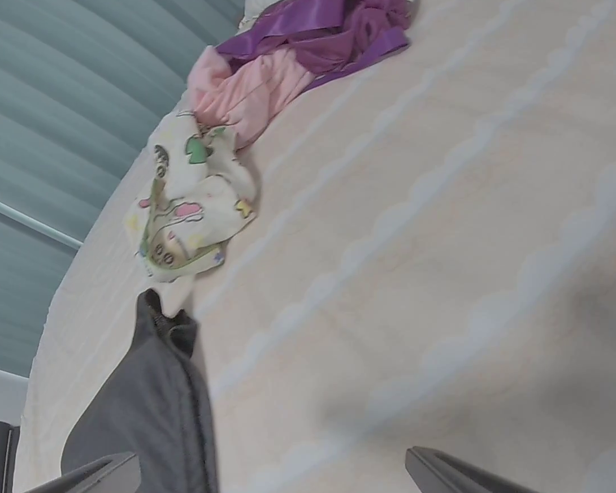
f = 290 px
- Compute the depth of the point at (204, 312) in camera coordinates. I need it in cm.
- 23.6 centimeters
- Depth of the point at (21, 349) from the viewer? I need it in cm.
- 149.8 centimeters
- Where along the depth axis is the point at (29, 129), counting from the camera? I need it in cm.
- 101.9 centimeters
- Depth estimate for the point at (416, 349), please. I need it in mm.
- 124 millimeters
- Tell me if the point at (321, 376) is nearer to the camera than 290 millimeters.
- yes
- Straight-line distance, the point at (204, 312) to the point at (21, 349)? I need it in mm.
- 2531 millimeters
